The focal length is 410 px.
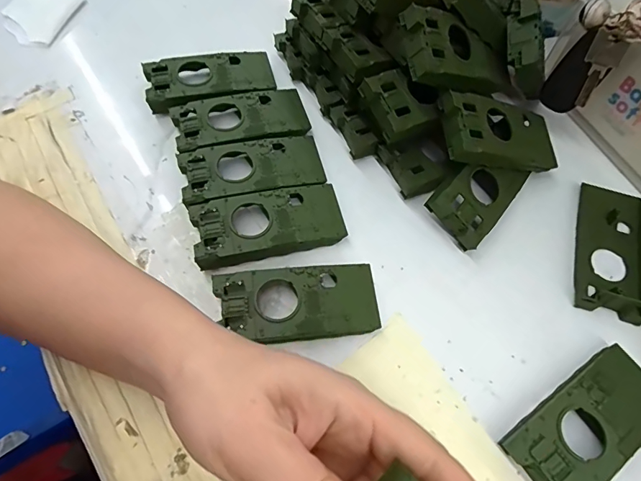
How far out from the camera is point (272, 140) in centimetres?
32.2

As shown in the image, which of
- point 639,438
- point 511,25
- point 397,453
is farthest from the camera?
point 511,25

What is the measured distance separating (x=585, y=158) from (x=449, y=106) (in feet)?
0.48

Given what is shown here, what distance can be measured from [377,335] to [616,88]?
26.6cm

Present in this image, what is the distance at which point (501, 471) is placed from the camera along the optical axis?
0.24 meters

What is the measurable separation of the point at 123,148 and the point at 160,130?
3.2 centimetres

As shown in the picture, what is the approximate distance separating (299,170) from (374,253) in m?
0.08

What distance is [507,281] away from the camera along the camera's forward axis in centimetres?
29.6

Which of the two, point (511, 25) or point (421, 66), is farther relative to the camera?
point (511, 25)

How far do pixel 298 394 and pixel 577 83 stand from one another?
0.31 meters

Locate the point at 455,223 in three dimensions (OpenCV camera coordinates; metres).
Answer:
(0.095, -0.012, 0.293)

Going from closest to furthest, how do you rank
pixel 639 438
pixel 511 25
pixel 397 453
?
1. pixel 397 453
2. pixel 639 438
3. pixel 511 25

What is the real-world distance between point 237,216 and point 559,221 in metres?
0.24

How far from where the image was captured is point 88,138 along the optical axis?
0.33m

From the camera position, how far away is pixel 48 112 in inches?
13.50

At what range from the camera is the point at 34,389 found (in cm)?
49.6

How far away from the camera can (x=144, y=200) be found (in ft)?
1.02

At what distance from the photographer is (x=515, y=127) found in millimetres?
301

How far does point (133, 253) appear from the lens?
293mm

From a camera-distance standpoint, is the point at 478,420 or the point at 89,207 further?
the point at 89,207

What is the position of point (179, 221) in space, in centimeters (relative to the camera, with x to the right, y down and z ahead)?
(-10.4, -1.4, 30.5)

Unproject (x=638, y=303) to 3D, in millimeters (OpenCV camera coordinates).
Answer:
(211, 42, 274)
